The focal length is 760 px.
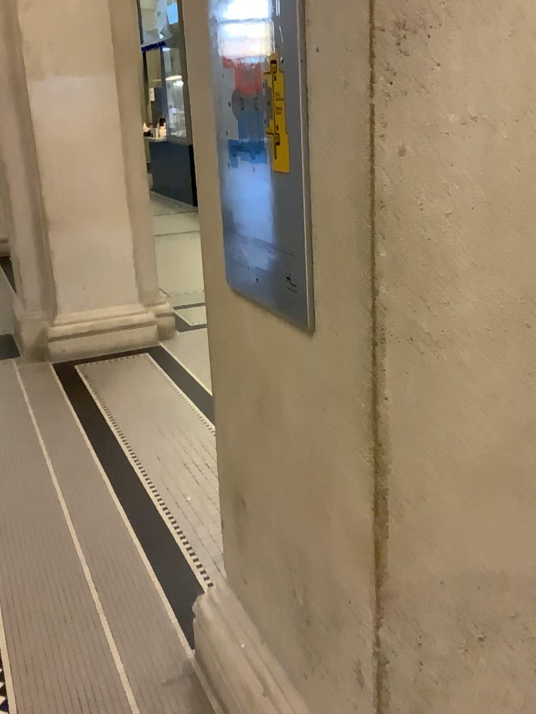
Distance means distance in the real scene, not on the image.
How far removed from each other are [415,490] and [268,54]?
80 cm

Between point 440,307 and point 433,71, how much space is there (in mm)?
361

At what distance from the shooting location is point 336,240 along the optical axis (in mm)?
1217

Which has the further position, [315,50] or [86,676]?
[86,676]

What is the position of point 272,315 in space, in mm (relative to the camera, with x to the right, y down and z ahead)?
(8, -84, 1511)

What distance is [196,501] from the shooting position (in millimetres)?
3158

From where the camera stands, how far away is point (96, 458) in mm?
3570

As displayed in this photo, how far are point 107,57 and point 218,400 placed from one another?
367 cm

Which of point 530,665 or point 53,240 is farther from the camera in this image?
point 53,240

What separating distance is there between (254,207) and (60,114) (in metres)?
3.60

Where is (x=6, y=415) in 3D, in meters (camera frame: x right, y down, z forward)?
(-1.38, 0.31, 4.11)

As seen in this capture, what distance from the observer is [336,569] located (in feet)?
4.78

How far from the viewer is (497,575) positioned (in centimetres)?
142

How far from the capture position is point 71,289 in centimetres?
502

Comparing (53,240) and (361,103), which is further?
(53,240)

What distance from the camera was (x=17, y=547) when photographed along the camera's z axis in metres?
2.92

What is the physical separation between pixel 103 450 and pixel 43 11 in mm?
2655

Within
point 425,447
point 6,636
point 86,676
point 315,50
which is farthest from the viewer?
point 6,636

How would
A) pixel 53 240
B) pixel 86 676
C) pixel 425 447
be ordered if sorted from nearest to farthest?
pixel 425 447 → pixel 86 676 → pixel 53 240

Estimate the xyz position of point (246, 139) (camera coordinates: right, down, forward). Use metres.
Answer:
(-0.04, -0.42, 1.47)

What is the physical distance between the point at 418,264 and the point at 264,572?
3.24 feet

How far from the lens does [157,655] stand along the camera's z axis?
2.32 meters

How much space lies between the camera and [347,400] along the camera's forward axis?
1.28 m
